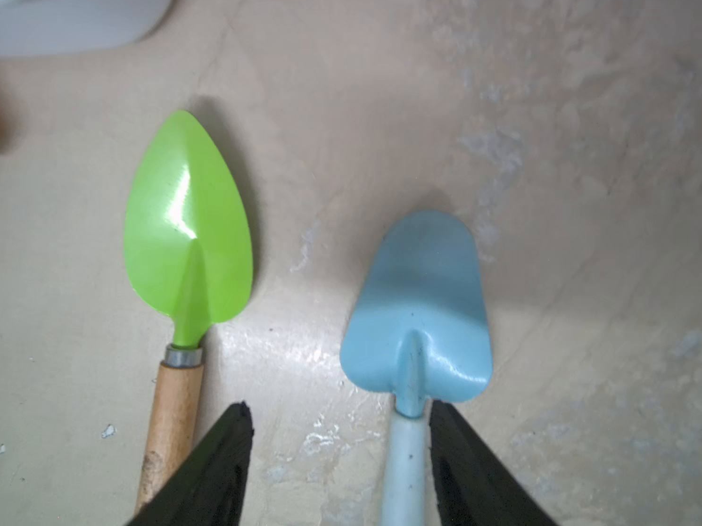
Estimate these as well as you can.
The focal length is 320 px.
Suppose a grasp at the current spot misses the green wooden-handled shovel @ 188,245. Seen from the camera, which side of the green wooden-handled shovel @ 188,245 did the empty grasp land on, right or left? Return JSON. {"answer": "right"}
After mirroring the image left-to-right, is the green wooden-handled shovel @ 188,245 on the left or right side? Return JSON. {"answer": "right"}
